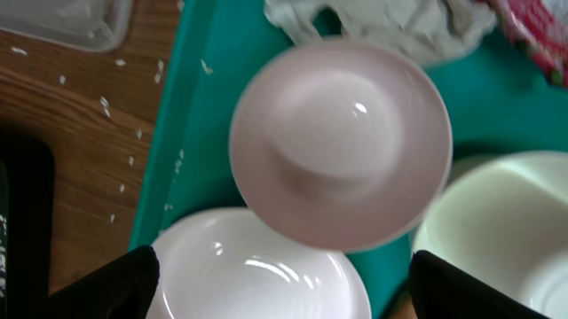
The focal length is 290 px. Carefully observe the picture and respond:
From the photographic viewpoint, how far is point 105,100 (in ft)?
0.721

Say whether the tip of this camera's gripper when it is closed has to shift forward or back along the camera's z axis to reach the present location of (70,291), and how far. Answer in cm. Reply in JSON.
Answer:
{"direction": "back", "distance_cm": 3.3}

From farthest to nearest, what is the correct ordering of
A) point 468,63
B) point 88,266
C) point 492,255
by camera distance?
point 88,266 > point 468,63 > point 492,255

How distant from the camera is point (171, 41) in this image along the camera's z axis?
204 millimetres

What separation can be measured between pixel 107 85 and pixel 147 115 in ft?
0.122

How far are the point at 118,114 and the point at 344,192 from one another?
181 mm

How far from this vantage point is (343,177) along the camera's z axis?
0.199 meters

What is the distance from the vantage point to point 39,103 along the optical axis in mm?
226

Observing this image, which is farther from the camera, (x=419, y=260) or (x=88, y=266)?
(x=88, y=266)

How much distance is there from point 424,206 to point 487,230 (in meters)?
0.038

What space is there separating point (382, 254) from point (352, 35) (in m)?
0.160

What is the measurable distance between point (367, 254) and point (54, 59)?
11.09 inches

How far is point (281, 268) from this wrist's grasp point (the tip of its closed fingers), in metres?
0.146

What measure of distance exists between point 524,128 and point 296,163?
15.3 centimetres

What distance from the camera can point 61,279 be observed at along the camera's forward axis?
26.6 centimetres

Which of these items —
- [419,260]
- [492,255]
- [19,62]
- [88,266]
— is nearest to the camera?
[419,260]

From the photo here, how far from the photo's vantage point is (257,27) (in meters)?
0.193

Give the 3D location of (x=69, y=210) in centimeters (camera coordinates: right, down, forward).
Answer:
(-18.7, 4.3, 24.7)

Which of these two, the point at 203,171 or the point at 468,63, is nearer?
the point at 468,63

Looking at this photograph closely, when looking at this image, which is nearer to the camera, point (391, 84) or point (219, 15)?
point (391, 84)

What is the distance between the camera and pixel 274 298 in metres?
0.239

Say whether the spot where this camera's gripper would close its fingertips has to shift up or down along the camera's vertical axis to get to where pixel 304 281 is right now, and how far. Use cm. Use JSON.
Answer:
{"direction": "down", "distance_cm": 6.4}

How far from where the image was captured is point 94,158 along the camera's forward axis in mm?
232

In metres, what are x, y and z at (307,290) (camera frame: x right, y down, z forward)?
(0.018, 0.106, 0.234)

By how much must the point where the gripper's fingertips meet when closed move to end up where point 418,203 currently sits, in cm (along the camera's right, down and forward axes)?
(7.5, -1.0, 6.5)

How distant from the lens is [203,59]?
0.201 m

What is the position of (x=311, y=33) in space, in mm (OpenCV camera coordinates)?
(16, -75, 169)
